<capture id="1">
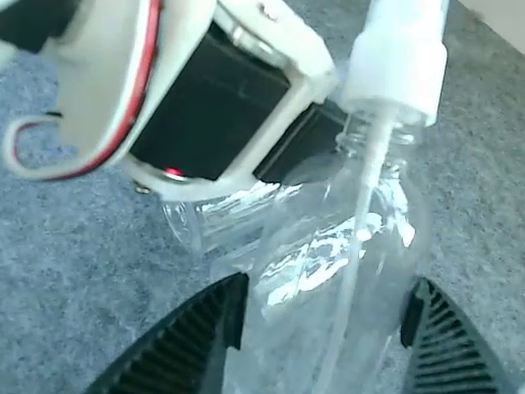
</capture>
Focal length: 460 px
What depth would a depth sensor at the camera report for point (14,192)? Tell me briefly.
Relative to the camera, point (14,192) sits at a depth of 0.221 meters.
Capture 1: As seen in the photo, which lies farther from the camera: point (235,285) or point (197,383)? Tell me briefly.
Comparing point (197,383) and point (235,285), the more distant object is point (235,285).
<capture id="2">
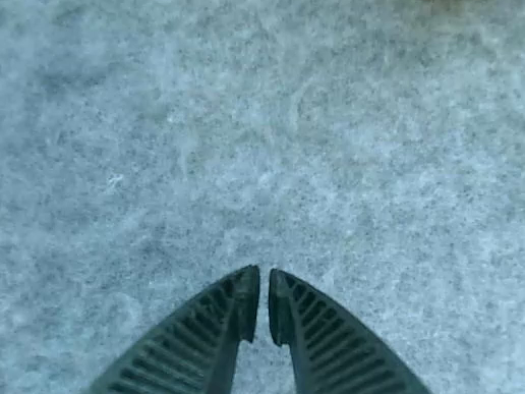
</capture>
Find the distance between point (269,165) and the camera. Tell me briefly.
Looking through the camera, point (269,165) is about 0.144 meters away.
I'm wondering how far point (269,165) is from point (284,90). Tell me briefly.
Straight-line distance, point (284,90) to point (269,165): 0.025 meters.
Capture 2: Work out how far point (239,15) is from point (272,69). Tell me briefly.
The straight-line distance between point (239,15) and point (272,69) is 0.022 meters.
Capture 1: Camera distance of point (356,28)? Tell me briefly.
Point (356,28) has a depth from the camera of 0.384 meters.
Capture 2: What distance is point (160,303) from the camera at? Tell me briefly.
The distance between the lens and point (160,303) is 0.143 meters.
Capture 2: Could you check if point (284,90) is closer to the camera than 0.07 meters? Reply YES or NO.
NO
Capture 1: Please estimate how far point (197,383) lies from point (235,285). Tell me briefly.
The actual distance between point (197,383) and point (235,285) is close to 0.033 meters.
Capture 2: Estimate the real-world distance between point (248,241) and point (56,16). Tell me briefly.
The distance from point (248,241) to point (56,16) is 0.102 meters.
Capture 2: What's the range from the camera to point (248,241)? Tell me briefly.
Along the camera's viewing axis, point (248,241) is 0.141 meters out.
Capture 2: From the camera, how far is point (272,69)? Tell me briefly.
Point (272,69) appears at a camera distance of 0.148 meters.
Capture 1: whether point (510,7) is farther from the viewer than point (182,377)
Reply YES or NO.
YES
